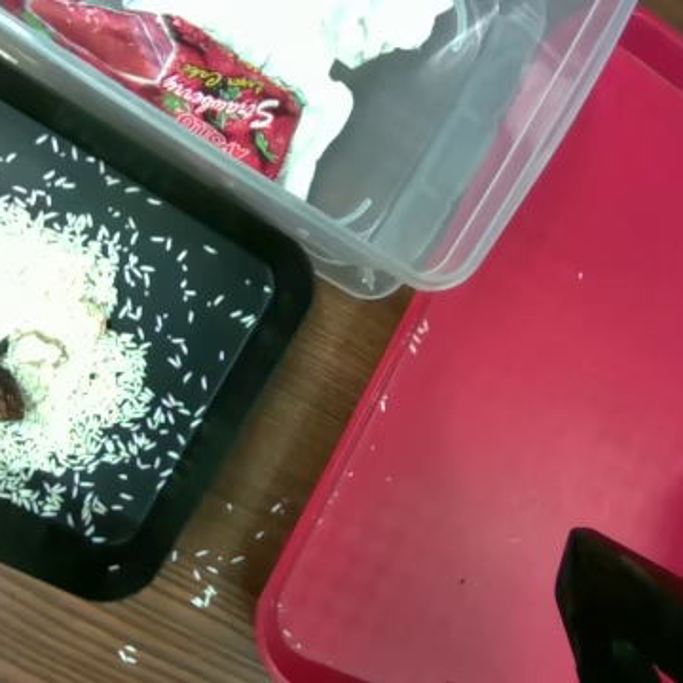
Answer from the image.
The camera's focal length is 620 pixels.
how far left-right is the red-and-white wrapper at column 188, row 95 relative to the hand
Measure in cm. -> 3.5 cm to the left, roughly.
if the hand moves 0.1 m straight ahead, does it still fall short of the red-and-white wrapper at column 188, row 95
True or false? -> True.
